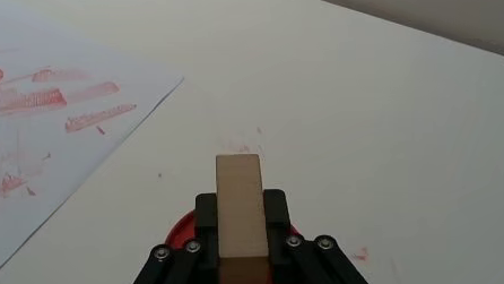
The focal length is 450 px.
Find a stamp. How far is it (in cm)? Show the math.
Location: (241, 188)
Opposite edges: (217, 224), (264, 222)
Span in pixels = sqrt((264 - 217)^2 + (224 - 222)^2) = 47 px
Actual span ≈ 1.6 cm
Distance from the camera = focal length * actual span / span in pixels = 450 * 1.6 / 47 = 15.3 cm
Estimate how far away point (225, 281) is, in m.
0.15
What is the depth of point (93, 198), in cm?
22.3
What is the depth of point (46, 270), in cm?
19.2
